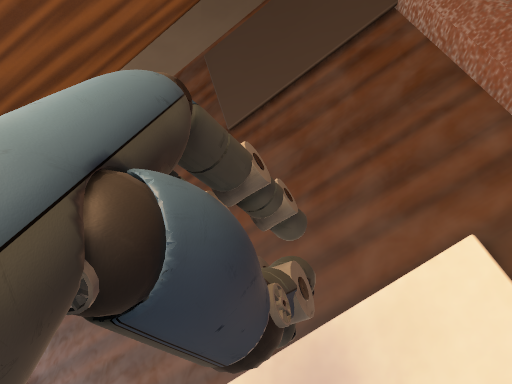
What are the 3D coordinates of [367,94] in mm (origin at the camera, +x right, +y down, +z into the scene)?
(135, -118, 569)

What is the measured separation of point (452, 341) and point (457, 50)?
317 mm

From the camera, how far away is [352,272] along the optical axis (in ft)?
1.504

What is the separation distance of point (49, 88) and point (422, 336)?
1.015m

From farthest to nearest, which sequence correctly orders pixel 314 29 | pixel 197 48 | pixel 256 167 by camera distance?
pixel 197 48, pixel 314 29, pixel 256 167

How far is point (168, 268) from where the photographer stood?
0.119 metres

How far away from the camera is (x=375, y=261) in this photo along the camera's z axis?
0.450 m

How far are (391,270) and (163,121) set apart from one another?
13.06 inches

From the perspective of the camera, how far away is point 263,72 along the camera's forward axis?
2.324 ft

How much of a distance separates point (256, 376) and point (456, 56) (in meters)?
0.395

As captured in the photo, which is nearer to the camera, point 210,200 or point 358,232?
point 210,200

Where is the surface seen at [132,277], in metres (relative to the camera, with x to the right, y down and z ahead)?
(-0.030, 0.021, 0.113)

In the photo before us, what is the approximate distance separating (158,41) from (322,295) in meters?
1.909

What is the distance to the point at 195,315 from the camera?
0.132m

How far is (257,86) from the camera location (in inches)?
27.51

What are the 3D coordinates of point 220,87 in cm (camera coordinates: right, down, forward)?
(-5.7, -16.9, 75.8)

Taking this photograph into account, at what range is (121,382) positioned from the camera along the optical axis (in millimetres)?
565

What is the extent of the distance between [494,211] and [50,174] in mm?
397

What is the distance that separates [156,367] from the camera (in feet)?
1.786

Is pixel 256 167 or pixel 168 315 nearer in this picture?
pixel 168 315

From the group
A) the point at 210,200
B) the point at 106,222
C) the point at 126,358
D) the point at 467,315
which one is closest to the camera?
the point at 106,222

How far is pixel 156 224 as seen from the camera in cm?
11.8

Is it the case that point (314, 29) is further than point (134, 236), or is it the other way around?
point (314, 29)
